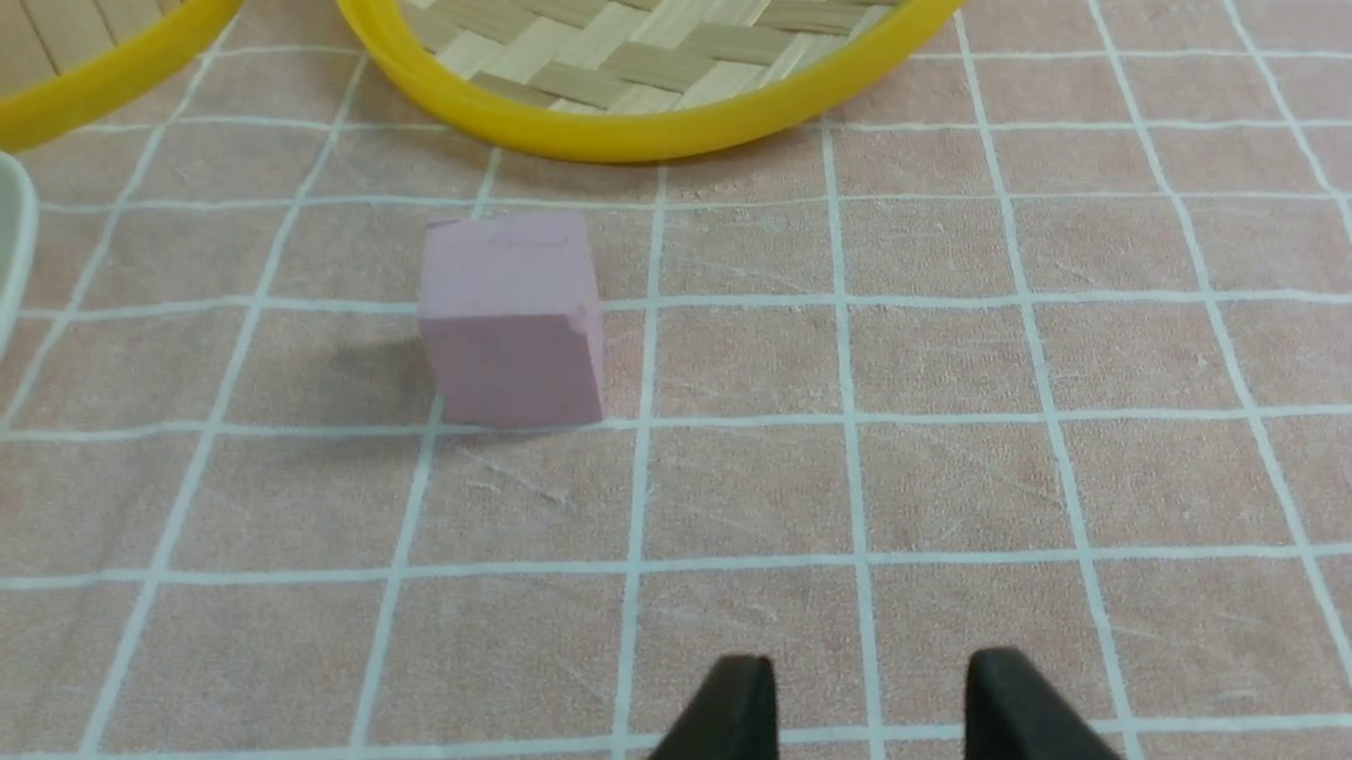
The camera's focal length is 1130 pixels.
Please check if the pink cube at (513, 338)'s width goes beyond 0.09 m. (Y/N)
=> N
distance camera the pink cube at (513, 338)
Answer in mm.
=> It's roughly 242 mm from the lens.
